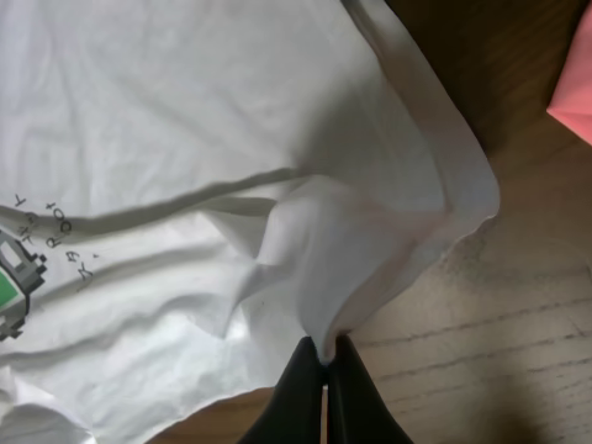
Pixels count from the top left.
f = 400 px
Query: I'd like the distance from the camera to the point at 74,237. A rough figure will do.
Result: 31 cm
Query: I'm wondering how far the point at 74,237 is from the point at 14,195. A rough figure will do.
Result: 6 cm
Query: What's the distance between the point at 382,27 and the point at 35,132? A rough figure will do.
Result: 25 cm
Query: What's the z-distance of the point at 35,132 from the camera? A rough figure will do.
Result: 29 cm
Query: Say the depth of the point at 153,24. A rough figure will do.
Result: 23 cm
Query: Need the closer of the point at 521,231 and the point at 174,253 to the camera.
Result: the point at 521,231
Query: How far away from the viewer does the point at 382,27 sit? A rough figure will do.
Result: 18 cm
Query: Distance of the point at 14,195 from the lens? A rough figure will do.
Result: 32 cm
